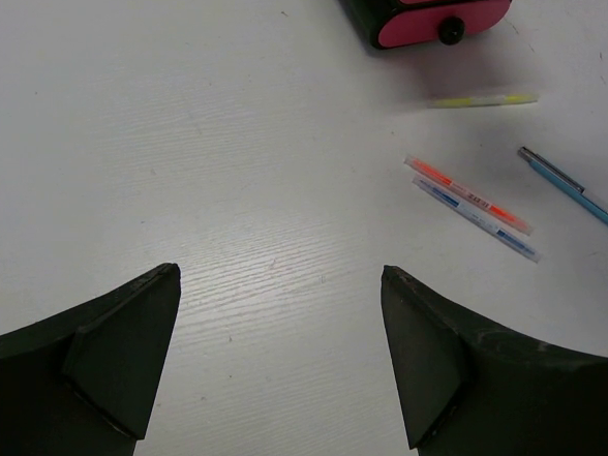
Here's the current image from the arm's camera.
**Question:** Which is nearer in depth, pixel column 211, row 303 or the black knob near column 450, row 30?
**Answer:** pixel column 211, row 303

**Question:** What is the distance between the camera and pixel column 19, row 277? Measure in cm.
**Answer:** 33.0 cm

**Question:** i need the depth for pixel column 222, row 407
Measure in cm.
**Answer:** 32.3 cm

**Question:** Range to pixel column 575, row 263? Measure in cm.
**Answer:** 43.1 cm

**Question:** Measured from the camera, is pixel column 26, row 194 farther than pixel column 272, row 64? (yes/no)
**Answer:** no

